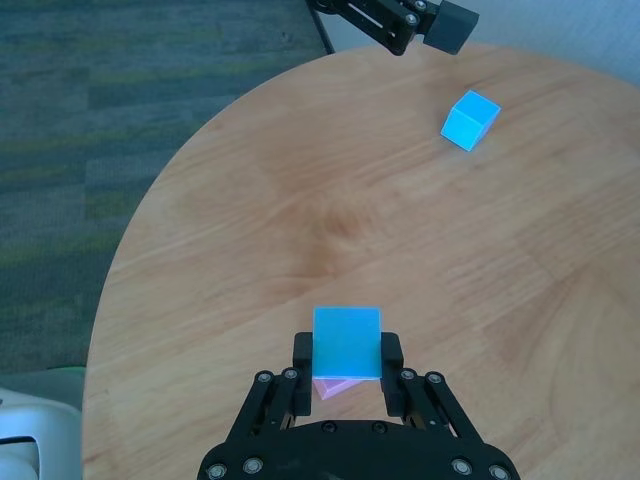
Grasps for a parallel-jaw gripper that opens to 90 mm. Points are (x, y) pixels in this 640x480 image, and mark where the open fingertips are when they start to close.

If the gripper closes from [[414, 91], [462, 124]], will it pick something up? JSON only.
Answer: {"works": false, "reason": "finger_hits_object"}

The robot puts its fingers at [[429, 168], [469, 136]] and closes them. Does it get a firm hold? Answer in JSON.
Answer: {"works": false, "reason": "finger_hits_object"}

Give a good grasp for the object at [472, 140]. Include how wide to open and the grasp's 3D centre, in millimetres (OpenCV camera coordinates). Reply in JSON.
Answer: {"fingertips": [[439, 113], [493, 145]], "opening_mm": 54, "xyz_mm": [126, -98, 340]}

